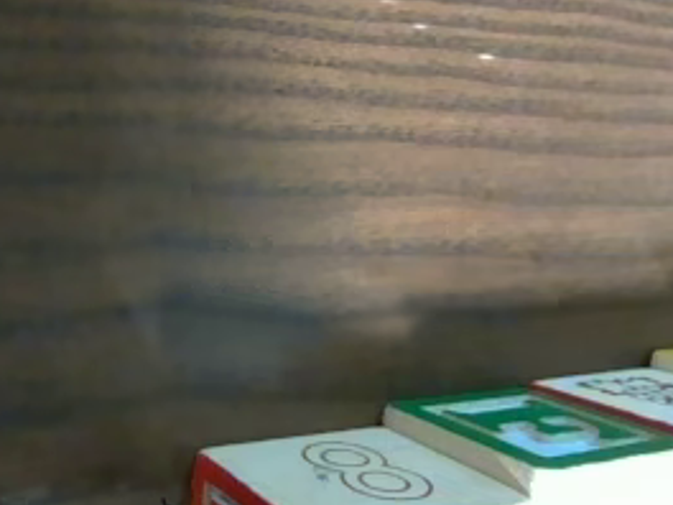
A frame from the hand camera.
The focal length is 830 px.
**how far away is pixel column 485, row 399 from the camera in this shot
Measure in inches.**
5.2

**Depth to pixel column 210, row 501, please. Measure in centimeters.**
10.3

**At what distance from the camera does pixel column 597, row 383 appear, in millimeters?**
146

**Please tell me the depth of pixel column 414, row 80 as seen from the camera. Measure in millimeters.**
122

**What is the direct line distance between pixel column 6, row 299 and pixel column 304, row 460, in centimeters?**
4.3

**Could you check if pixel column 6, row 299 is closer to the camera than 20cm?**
yes

